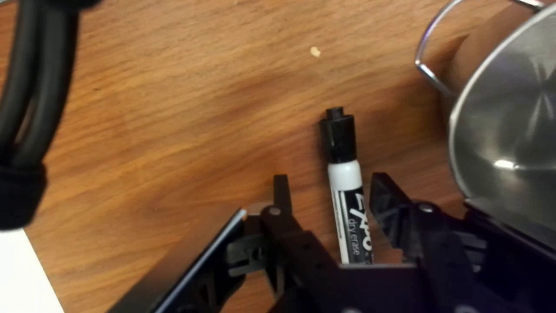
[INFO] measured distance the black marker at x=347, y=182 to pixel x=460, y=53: 8.5 cm
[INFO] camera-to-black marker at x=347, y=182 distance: 15.4 cm
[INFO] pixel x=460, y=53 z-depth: 15.8 cm
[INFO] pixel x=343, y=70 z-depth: 16.8 cm
